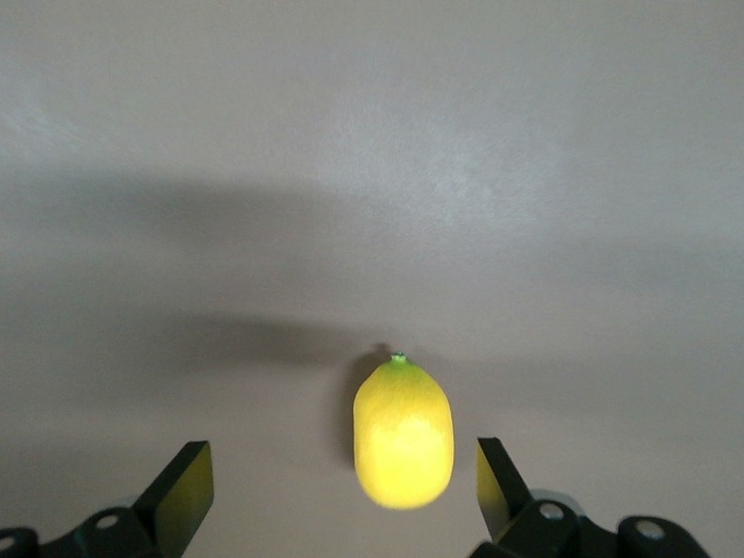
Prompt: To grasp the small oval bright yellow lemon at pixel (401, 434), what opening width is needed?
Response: 55 millimeters

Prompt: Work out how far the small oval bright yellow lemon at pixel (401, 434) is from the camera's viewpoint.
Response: 235 millimeters

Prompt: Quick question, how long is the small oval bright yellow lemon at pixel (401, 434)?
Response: 83 millimeters

